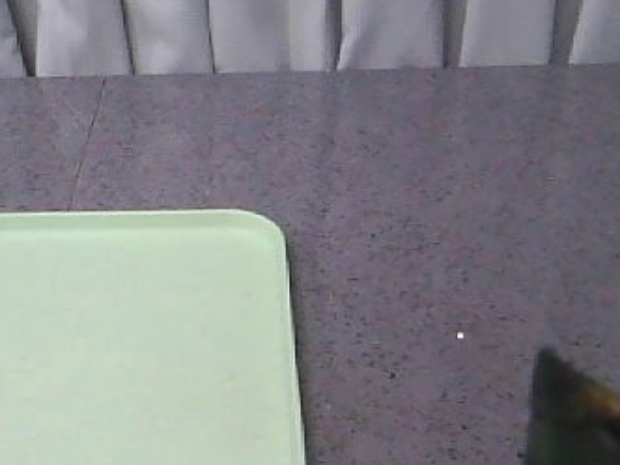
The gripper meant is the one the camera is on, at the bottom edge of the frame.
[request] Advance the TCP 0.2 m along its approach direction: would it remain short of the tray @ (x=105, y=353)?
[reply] yes
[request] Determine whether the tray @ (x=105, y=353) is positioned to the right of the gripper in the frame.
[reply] no
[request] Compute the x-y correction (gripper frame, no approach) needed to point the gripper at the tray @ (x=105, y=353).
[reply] left by 0.059 m, down by 0.170 m
